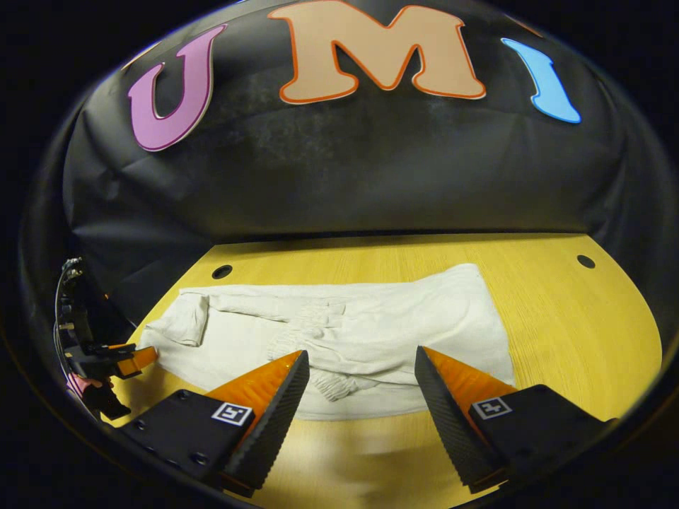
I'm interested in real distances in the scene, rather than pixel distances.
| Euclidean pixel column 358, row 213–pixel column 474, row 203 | 23.7 centimetres |
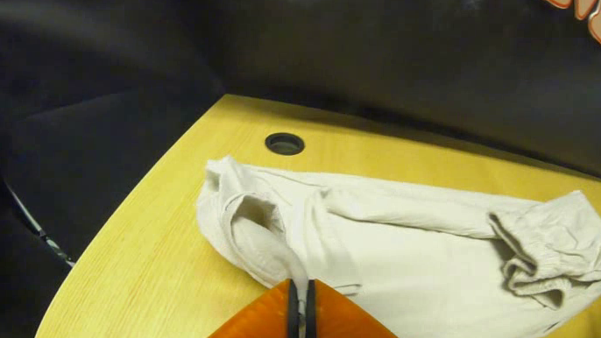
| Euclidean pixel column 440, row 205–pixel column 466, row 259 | 7.9 centimetres |
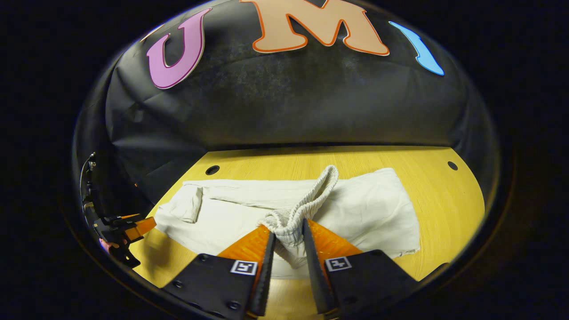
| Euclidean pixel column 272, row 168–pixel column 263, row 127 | 14.2 centimetres |
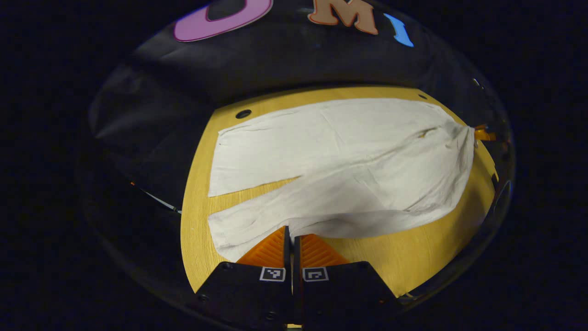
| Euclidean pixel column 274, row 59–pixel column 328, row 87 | 23.7 centimetres |
